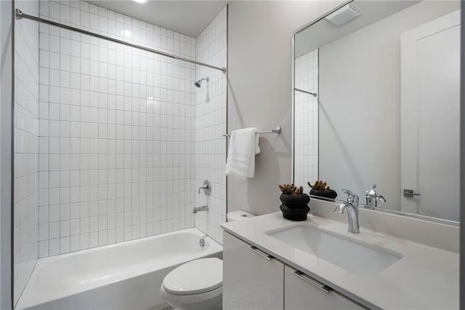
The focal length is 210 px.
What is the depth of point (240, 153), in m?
1.556
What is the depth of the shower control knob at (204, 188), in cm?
230.9
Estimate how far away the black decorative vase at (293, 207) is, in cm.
110.6
